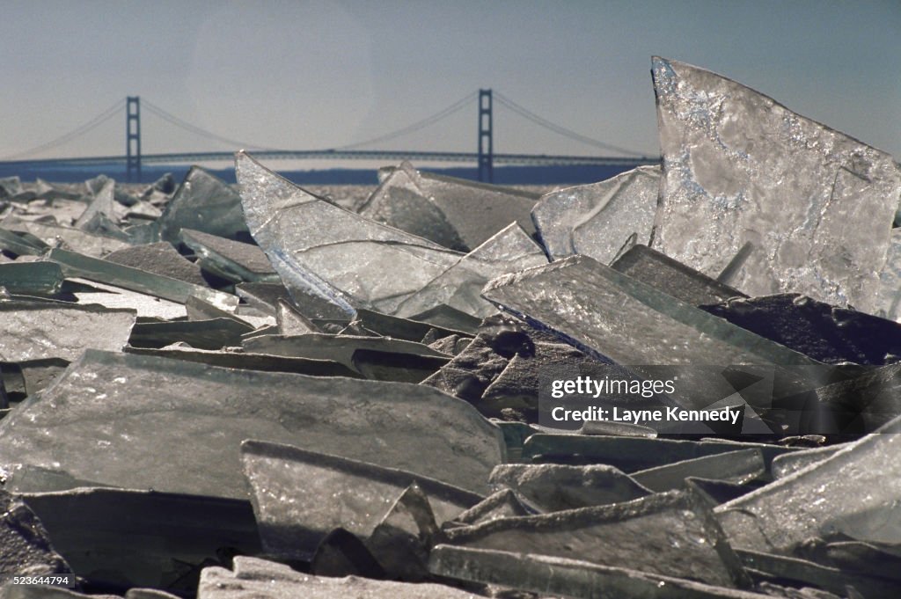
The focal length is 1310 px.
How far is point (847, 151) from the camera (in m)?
3.43
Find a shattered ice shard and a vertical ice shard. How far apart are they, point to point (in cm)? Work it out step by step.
Shattered ice shard: at (633, 324), depth ≈ 281.1 cm
Vertical ice shard: at (334, 246), depth ≈ 378.5 cm
Difference in the image plane ≈ 75.5 cm
Depth difference = 378.5 − 281.1 = 97.4 cm
Straight-line distance = √(difference in the image plane² + depth difference²) = √(75.5² + 97.4²) = 123.2 cm
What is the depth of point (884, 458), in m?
2.44
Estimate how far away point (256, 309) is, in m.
3.94
